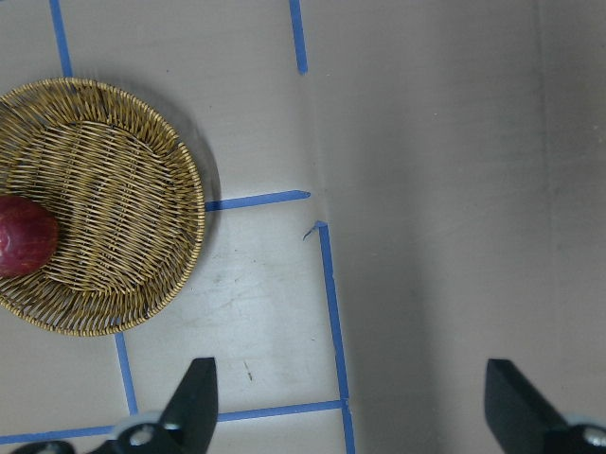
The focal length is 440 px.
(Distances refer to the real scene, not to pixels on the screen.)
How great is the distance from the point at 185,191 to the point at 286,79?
0.501ft

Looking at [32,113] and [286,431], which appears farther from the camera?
[286,431]

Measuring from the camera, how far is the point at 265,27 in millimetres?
437

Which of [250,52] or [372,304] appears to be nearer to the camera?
[250,52]

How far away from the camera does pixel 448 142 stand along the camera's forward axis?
0.448 metres

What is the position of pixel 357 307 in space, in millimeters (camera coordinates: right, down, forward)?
(54, 88, 470)

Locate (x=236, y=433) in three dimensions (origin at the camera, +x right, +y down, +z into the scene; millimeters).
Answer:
(-79, 233, 490)

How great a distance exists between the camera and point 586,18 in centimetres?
43.2

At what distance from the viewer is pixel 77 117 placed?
0.442 meters

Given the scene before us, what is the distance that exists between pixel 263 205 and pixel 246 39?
0.168 metres

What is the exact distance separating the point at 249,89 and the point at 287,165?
85 mm

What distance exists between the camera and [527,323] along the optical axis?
469mm

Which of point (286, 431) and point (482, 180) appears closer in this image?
point (482, 180)

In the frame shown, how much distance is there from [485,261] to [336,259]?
6.17 inches

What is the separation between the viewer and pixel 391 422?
1.592ft

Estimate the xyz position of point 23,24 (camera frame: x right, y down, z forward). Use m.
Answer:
(-0.288, -0.205, 0.441)

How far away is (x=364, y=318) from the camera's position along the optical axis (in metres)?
0.471

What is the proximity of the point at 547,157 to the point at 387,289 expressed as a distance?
0.213 metres

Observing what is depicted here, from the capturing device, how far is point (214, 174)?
1.495 feet

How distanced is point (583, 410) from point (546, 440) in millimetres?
469

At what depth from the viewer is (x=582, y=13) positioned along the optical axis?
0.432 m
